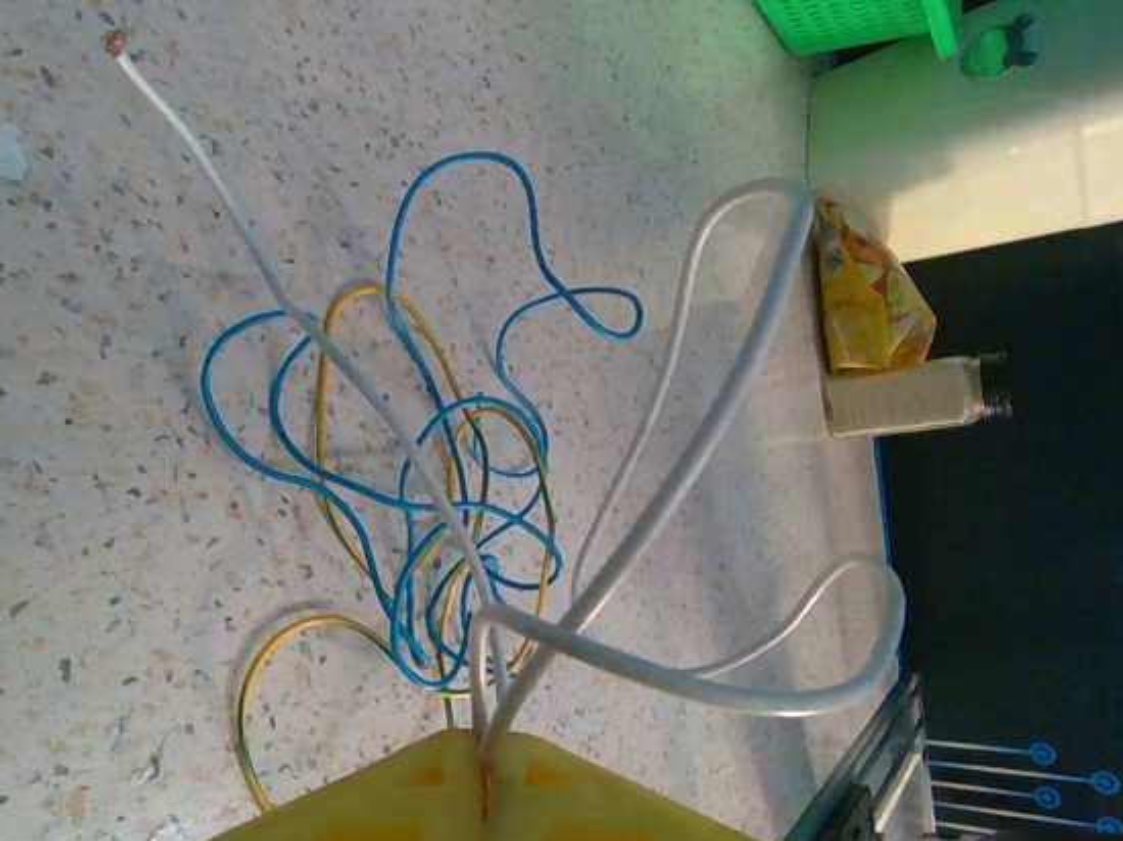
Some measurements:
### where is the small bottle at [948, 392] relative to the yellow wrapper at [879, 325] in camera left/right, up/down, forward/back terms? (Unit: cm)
4.1 right, 4.3 down, 0.6 back

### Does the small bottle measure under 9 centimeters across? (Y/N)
Y

